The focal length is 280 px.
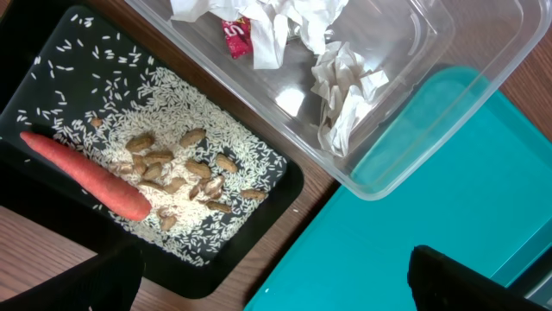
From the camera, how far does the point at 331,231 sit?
0.340m

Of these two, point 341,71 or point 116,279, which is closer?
point 116,279

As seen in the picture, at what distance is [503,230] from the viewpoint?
373mm

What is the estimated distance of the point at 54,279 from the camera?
6.5cm

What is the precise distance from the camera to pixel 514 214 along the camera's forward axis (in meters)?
0.368

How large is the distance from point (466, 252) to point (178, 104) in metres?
0.410

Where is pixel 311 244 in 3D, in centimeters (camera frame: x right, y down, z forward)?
(4.2, 10.8, 34.2)

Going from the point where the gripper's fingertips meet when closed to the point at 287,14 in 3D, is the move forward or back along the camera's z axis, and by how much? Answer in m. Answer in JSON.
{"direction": "forward", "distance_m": 0.114}

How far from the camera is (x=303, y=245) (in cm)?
34.0

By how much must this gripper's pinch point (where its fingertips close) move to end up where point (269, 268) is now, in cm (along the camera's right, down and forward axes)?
(-0.8, 10.5, 25.1)

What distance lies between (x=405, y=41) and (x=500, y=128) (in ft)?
0.543

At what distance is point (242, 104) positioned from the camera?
11.09 inches

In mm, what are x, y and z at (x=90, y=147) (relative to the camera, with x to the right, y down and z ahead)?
(-181, -9, 271)

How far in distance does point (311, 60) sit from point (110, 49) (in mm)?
185

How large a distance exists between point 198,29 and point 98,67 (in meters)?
0.098

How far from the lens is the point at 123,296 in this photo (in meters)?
0.085

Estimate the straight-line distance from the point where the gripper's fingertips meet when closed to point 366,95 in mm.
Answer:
166

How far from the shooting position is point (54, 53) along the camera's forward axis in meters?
0.244

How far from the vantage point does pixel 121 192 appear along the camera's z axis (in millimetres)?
270

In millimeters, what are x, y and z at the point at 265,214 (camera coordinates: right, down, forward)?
(-13, 63, 306)

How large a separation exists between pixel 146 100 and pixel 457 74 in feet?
1.032

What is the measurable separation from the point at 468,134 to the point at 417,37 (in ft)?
0.434

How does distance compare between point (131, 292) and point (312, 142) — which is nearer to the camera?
point (131, 292)

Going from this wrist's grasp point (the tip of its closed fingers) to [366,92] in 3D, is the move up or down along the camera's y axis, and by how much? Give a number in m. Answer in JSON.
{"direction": "up", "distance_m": 0.084}

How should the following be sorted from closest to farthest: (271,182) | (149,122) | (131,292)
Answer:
(131,292) < (149,122) < (271,182)

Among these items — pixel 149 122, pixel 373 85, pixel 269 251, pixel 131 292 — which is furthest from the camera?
pixel 269 251
